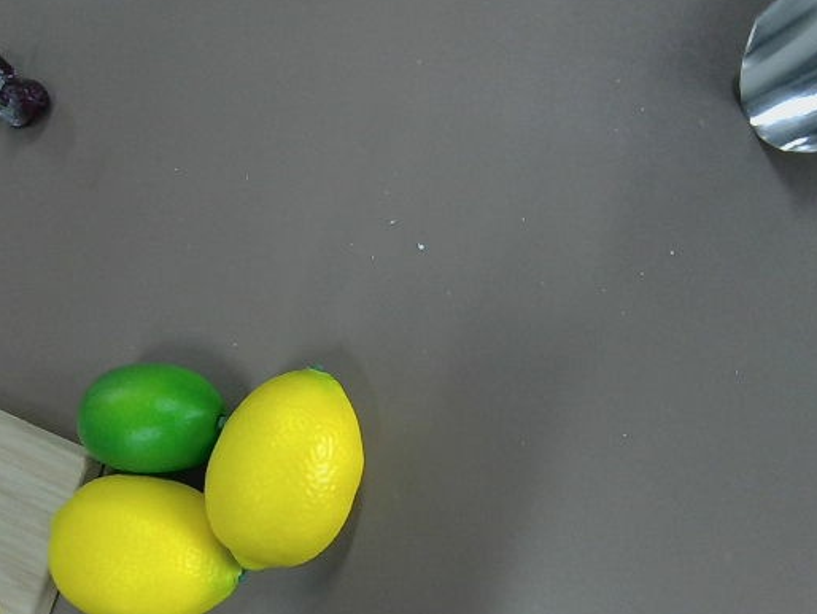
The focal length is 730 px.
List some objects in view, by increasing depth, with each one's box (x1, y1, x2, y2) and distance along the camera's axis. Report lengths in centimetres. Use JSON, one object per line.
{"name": "yellow lemon", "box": [205, 369, 364, 569], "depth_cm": 30.5}
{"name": "green lime", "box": [78, 363, 224, 474], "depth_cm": 33.3}

